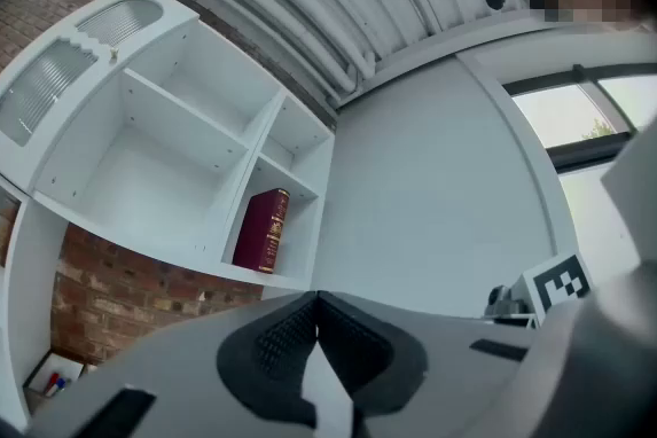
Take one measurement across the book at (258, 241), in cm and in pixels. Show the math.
Physical size ≈ 21.7 cm
Edge pixels: (252, 269), (269, 190)
Size in the image = sqrt((269 - 252)^2 + (269 - 190)^2) = 81 px
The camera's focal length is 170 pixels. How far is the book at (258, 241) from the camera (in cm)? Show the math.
Depth = focal length * physical size / size in the image = 170 * 21.7 / 81 = 45.5 cm
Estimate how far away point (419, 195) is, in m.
0.735
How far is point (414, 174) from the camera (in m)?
0.787
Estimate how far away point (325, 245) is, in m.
0.965
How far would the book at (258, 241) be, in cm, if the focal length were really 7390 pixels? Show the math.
Depth = focal length * physical size / size in the image = 7390 * 21.7 / 81 = 1979.8 cm
